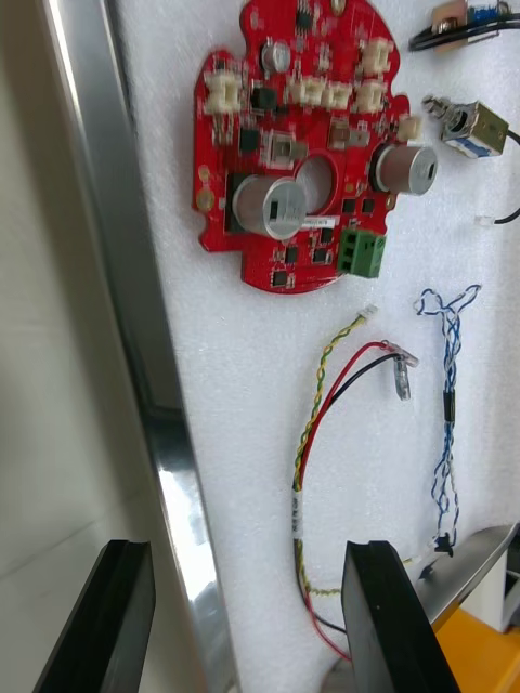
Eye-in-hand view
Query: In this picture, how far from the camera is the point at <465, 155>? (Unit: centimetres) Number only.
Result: 20.9
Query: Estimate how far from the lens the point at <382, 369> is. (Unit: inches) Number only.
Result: 8.1
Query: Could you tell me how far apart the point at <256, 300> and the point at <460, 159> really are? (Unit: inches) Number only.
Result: 5.5
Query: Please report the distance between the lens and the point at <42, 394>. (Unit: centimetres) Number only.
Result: 11.3
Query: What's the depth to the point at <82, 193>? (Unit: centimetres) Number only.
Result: 10.3
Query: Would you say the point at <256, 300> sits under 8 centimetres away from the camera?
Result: Nope
